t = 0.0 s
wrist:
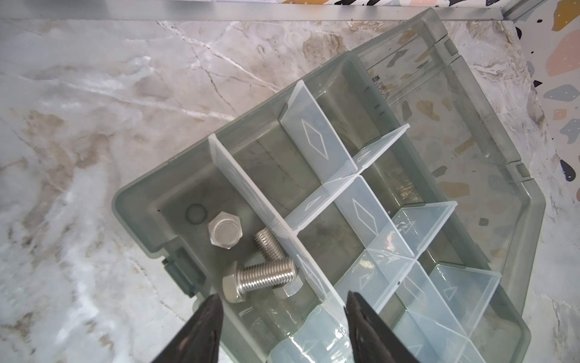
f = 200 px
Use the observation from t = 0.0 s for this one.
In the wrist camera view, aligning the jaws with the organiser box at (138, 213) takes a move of 3 in left and 1 in up.
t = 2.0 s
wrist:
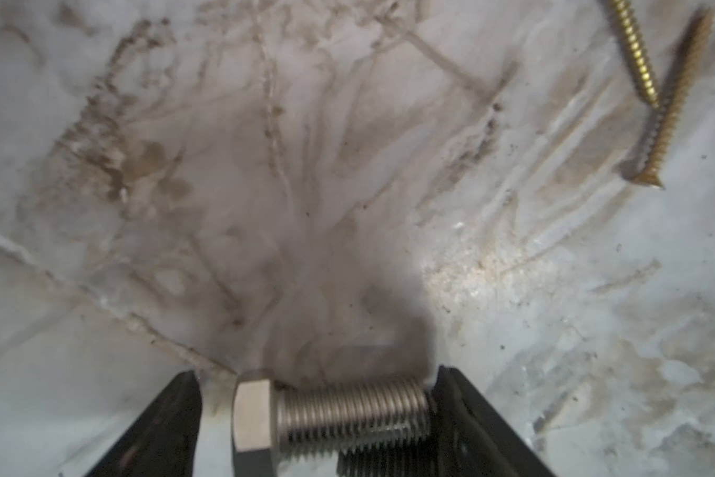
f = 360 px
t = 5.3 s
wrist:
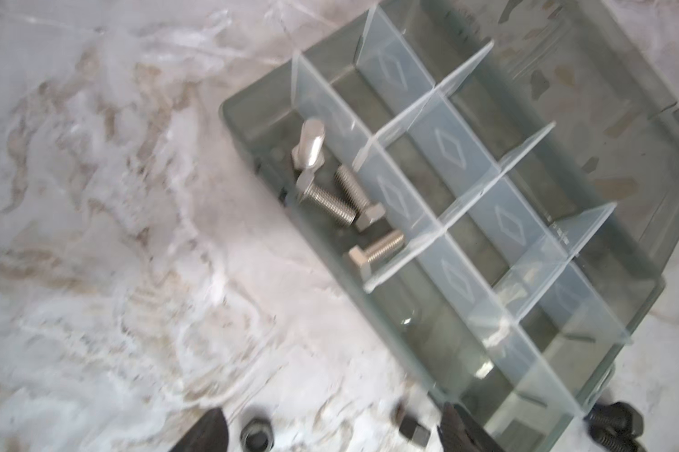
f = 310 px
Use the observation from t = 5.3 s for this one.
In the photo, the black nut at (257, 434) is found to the left of the gripper.
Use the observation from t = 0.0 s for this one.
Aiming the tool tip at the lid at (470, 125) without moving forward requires 10 in right and 1 in up.
